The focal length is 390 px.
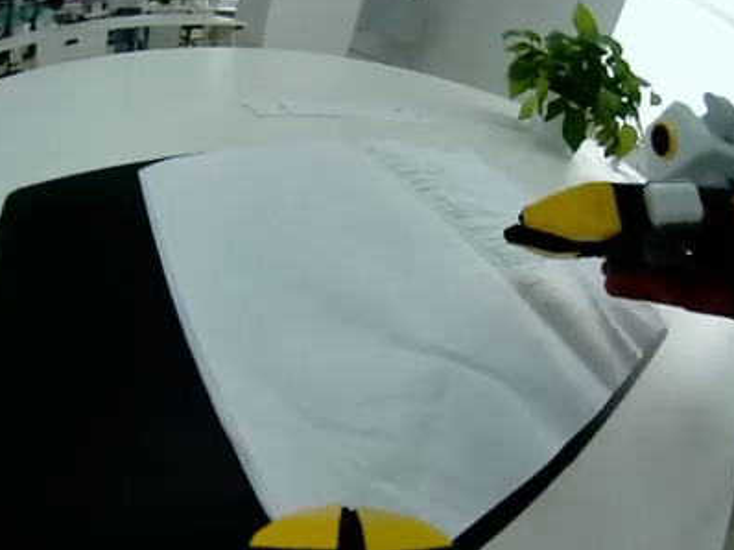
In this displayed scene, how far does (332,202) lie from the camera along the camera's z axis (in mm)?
265

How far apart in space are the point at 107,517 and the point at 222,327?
94 mm

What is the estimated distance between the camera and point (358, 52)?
329.1 centimetres

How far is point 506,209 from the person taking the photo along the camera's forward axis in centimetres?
34.2

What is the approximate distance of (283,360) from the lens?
155mm

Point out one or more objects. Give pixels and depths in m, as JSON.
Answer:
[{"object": "black cover", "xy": [67, 403], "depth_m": 0.110}]

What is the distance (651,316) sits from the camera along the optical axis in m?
0.270

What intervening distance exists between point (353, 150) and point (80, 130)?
0.282 metres

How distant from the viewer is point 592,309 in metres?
0.251

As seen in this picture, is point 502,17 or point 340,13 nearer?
point 502,17

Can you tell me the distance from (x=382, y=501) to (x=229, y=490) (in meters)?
0.053

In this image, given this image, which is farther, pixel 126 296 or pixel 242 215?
pixel 242 215

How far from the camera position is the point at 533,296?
0.239 meters

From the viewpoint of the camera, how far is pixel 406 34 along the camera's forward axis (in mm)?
2848

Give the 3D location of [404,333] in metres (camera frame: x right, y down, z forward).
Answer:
(0.018, 0.027, 0.184)

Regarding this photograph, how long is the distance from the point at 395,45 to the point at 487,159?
311.9 centimetres

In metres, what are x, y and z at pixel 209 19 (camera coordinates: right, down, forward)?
(-0.944, -1.659, 1.927)

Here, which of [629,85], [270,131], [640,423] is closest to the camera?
[640,423]
